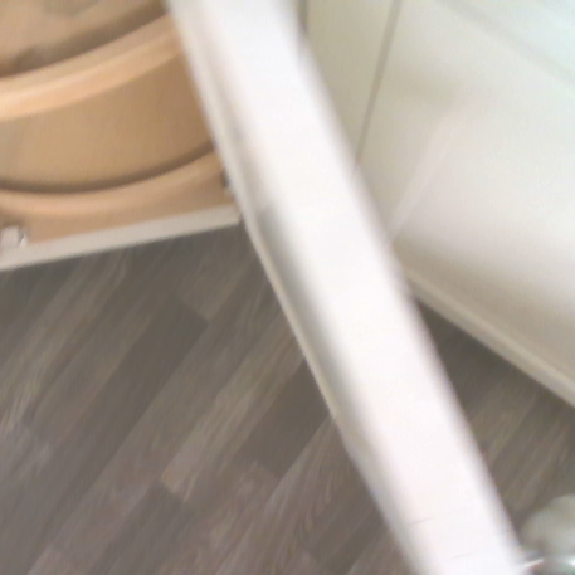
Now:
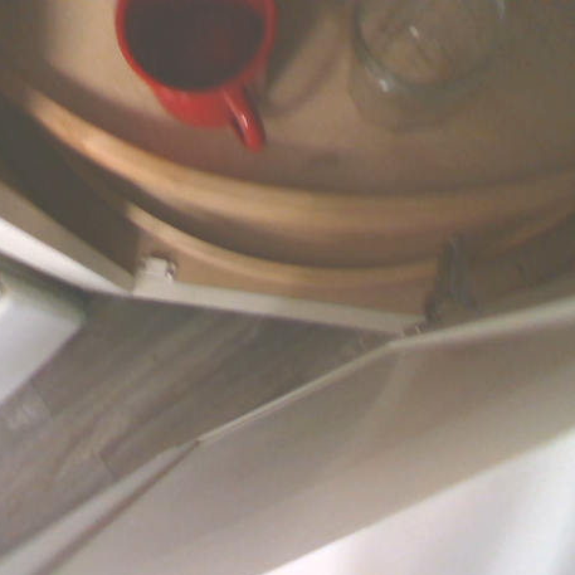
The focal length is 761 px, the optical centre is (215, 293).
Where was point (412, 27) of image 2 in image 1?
out of view
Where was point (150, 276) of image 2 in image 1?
[6, 244]
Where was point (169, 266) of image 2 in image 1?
[20, 231]
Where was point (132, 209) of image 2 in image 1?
out of view
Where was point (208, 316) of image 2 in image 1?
[80, 272]
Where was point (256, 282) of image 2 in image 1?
[96, 221]
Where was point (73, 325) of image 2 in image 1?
out of view
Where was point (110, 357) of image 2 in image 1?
[7, 335]
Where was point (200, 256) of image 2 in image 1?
[34, 208]
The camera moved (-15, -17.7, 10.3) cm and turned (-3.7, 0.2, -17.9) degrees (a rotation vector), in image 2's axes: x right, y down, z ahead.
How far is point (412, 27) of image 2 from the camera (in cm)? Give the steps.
Same point in image 1: out of view, so can't triangulate
Depth ≈ 46.9 cm
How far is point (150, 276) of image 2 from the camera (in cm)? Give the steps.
Same point in image 1: (6, 244)
Lens distortion: small
Corrected for the turn = (6, 244) rotated by (3.7, -0.2, 17.9) degrees = (34, 132)
Parallax in y = 132 − 276 = -144 px
Pixels from centre = 132 − 293 = -161 px
Depth = (focal length × move down − pixels from centre × move ahead) / parallax = (761 × (-17.7) − (-161) × 10.3) / (-144) = (-13469.7 − (-1658.3)) / (-144) = -11811.4 / (-144) = 82.0 cm
